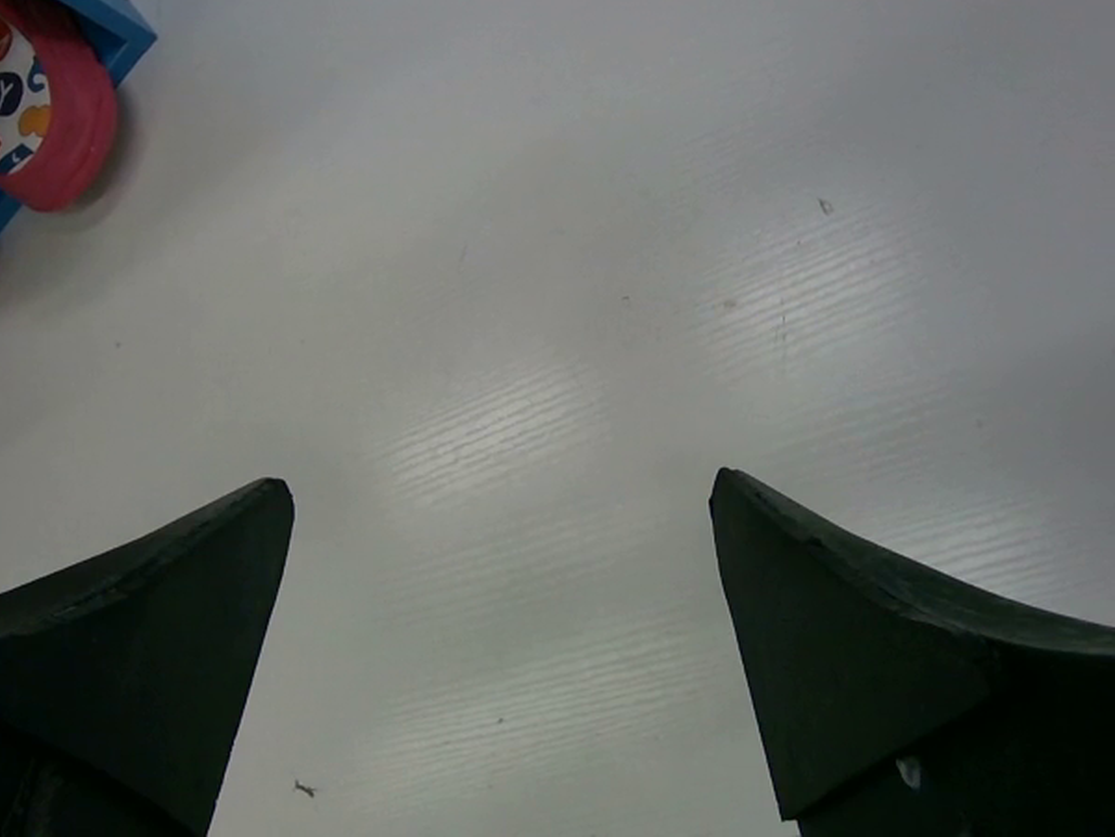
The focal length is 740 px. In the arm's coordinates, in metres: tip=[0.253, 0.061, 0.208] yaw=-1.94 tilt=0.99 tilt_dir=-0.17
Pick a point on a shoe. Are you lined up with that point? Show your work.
Shoe: pixel (25, 95)
Spot straight below the gripper: (641, 474)
Error right in the image ~ -0.296 m
Error up in the image ~ 0.194 m
Image right, in the arm's axes = (cos(yaw), sin(yaw)) = (cos(-1.94), sin(-1.94)) = (-0.361, -0.933)
Image up, in the arm's axes = (-sin(yaw), cos(yaw)) = (0.933, -0.361)
Move = error right * image right + error up * image up = -0.296 * (-0.361, -0.933) + 0.194 * (0.933, -0.361) = (0.288, 0.206) m
Goal = tip + move = (0.253, 0.061) + (0.288, 0.206) = (0.541, 0.267) m
Length of the move = sqrt(0.288**2 + 0.206**2) = 0.354 m
Lined up (within 0.02 m)? 0.354 >= 0.02, so no
